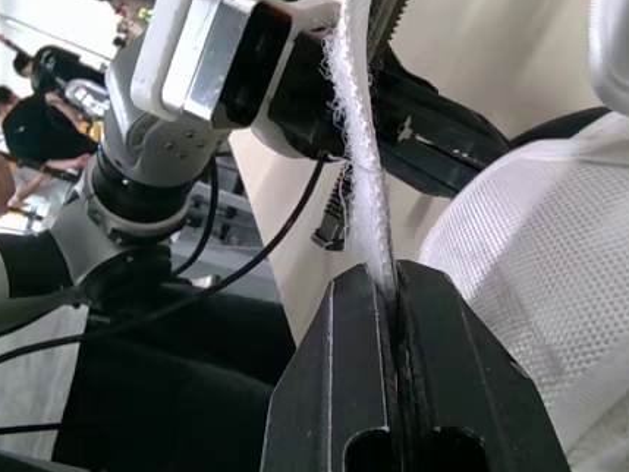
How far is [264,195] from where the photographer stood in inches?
18.19

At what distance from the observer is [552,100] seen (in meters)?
0.212

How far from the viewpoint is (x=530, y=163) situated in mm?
147

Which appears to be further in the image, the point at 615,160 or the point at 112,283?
the point at 112,283

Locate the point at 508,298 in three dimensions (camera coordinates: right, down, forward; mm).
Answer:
(40, 13, 116)

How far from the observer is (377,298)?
0.259ft

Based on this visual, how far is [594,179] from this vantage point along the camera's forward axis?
0.128m

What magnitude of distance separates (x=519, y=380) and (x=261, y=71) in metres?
0.141

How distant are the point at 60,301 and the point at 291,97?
231 millimetres

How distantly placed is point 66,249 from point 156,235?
0.054 meters

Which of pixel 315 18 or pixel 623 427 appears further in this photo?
pixel 315 18

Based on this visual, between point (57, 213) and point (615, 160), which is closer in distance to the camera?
point (615, 160)

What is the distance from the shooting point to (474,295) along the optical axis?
12.9 centimetres

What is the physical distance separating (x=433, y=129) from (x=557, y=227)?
3.19 inches

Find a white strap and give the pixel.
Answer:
(368, 125)

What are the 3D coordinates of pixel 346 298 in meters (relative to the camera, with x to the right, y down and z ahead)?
(0.004, 0.009, 0.079)

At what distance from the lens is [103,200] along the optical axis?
325mm

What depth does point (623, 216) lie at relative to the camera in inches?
4.55
